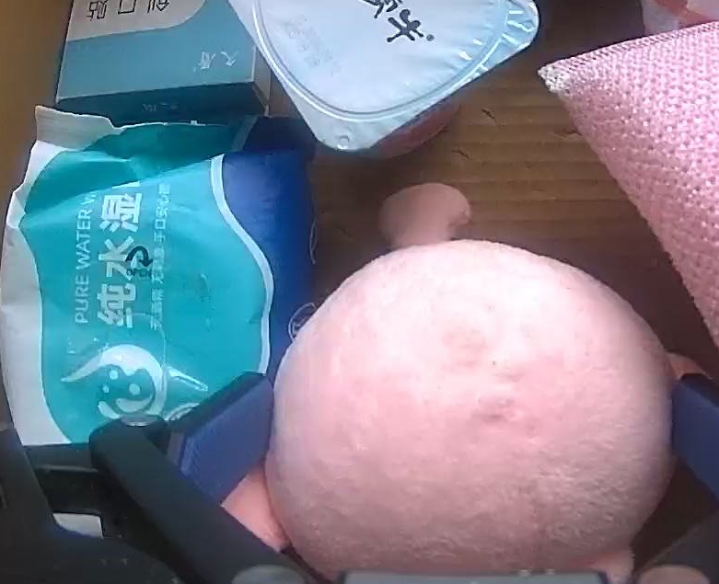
(1) How far is the spot at pixel <399, 19> located from the fuzzy round pink plush at <467, 397>? Round it. Answer in a sentence.
Solution: The Euclidean distance from the spot at pixel <399, 19> to the fuzzy round pink plush at <467, 397> measures 9cm.
(2) The spot at pixel <2, 290> closer than 30cm to the lens? Write 1 for yes and 0 for no.
Solution: 1
(3) Work out how far the fuzzy round pink plush at <467, 397> is from the camera's viewpoint. Round it. Answer in a sentence.
Solution: In this image, the depth of the fuzzy round pink plush at <467, 397> is roughly 12cm.
(4) Where along the depth axis is the spot at pixel <562, 193>, counting from the camera? Round it. Answer in a sentence.
Solution: The spot at pixel <562, 193> lies at roughly 21cm from the camera.
